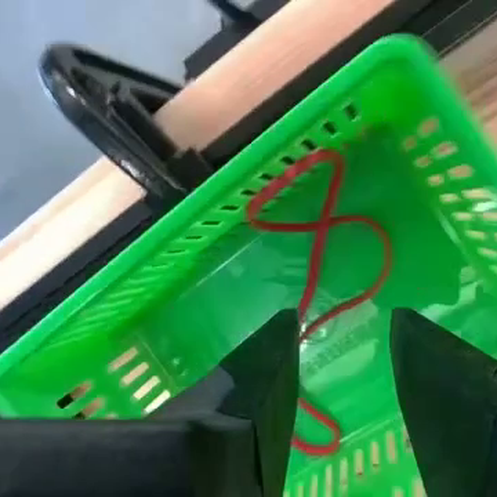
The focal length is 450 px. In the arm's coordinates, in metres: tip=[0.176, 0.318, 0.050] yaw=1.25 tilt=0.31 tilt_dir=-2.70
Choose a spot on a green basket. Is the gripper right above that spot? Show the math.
Green basket: at (145, 329)
Where the gripper would land: (370, 287)
Error right in the image ≈ -0.087 m
Error up in the image ≈ -0.018 m
Image right, in the arm's axes = (cos(yaw), sin(yaw)) = (cos(1.25), sin(1.25)) = (0.315, 0.949)
Image up, in the arm's axes = (-sin(yaw), cos(yaw)) = (-0.949, 0.315)
Move = error right × image right + error up × image up = -0.087 × (0.315, 0.949) + (-0.018) × (-0.949, 0.315) = (-0.010, -0.088) m
Goal = tip + move = (0.176, 0.318) + (-0.010, -0.088) = (0.166, 0.230) m
Length of the move = √((-0.010)² + (-0.088)²) = 0.089 m
Lined up (within 0.02 m)? 0.089 ≥ 0.02, so no
